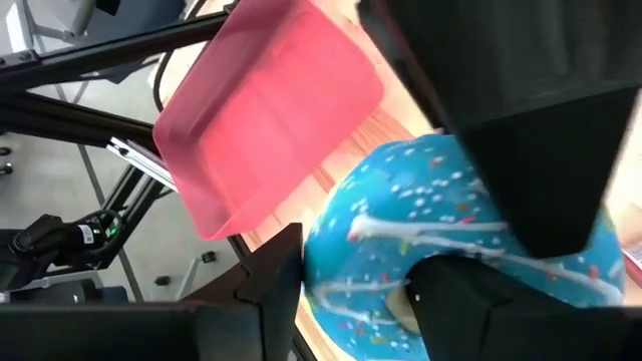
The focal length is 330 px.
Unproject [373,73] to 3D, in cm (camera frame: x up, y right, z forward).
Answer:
(10.9, 5.2, 32.8)

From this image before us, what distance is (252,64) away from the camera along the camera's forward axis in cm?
42.0

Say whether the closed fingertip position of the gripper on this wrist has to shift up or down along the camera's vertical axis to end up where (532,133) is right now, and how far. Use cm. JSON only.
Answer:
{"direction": "up", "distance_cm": 2.7}

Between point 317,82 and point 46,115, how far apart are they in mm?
286

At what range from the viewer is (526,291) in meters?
0.063

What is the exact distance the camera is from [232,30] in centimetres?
37.5

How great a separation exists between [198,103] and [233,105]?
45 millimetres

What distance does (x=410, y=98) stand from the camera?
319mm

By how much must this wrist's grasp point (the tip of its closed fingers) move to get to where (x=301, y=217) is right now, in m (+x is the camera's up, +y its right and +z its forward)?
(-0.021, -0.033, 0.262)

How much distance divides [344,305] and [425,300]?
0.021m

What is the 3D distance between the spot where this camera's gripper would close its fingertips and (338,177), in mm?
244

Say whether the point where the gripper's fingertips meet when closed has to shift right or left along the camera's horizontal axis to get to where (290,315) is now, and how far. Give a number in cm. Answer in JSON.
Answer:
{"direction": "left", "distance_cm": 1.9}

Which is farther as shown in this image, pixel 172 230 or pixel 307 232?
pixel 172 230

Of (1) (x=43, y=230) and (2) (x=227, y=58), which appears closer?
(2) (x=227, y=58)

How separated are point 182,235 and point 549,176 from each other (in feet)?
6.200

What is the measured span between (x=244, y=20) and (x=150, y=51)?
108mm

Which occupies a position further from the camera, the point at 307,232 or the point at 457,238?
the point at 307,232

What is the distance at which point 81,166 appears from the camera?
2.532 metres

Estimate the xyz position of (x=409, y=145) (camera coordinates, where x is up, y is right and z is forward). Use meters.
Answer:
(0.009, 0.023, 0.084)

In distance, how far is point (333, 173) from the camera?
355mm

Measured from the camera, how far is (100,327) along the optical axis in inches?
1.39

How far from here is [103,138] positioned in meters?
0.389

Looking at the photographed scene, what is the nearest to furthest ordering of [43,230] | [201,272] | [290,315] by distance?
1. [290,315]
2. [43,230]
3. [201,272]

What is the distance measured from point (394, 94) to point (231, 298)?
0.301m

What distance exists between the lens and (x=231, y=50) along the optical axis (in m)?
0.395

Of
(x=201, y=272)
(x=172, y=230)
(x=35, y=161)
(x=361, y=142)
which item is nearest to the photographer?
(x=361, y=142)

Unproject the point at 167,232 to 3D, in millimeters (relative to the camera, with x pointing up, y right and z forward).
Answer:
(-281, -867, 1822)
